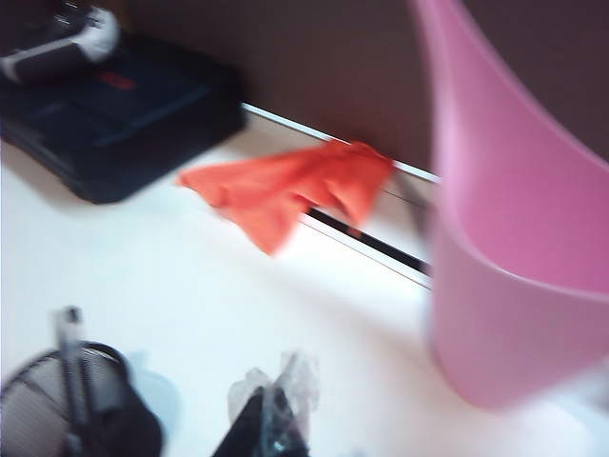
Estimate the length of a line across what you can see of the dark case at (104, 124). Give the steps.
True size ≈ 32.1 cm
Endpoints: (27, 152), (238, 78)
Size in pixels = √((238 - 27)² + (152 - 78)²) = 224 px
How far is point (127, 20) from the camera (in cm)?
79.0
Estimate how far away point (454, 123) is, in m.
0.290
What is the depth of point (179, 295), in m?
0.454
